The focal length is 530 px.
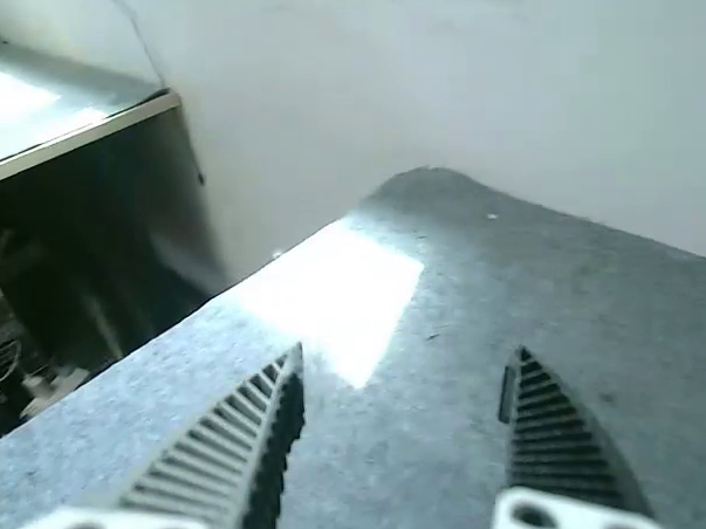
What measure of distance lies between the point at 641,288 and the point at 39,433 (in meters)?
0.479

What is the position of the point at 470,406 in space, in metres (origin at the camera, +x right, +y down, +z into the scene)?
(0.079, 0.096, 0.362)

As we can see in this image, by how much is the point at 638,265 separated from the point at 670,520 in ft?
0.685

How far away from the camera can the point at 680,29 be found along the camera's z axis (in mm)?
398

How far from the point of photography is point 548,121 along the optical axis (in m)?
0.511

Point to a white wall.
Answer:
(450, 74)

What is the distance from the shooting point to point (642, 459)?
0.331 metres

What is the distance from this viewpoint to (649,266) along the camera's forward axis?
445mm

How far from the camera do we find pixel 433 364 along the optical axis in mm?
391

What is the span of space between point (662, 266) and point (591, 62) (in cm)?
18.1

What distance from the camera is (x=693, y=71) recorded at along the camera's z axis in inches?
15.94

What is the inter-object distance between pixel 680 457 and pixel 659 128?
0.862 feet

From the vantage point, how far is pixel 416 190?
1.811 feet

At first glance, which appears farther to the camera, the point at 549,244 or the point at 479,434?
the point at 549,244

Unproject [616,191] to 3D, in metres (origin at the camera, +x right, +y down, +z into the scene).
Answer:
(0.243, -0.068, 0.496)

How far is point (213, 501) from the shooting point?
81mm
